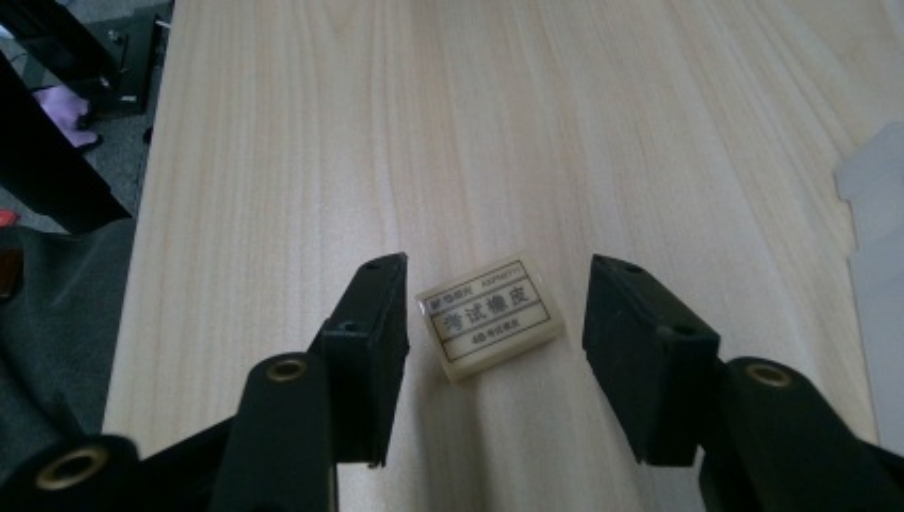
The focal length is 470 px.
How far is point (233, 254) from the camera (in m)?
0.142
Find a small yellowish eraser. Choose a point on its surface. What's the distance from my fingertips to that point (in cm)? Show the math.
Where the fingertips would meet: at (488, 282), depth ~ 11.2 cm
Small yellowish eraser: at (491, 314), depth ~ 11.6 cm
Forward = object depth - fingertip depth = 11.6 - 11.2 = 0.4 cm
Right of the fingertips ~ 0.1 cm
Down from the fingertips ~ 0.8 cm
Straight-line distance = sqrt(forward**2 + right**2 + down**2) = sqrt(0.4**2 + 0.1**2 + 0.8**2) = 0.9 cm
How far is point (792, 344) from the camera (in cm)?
12.0
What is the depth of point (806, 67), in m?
0.155
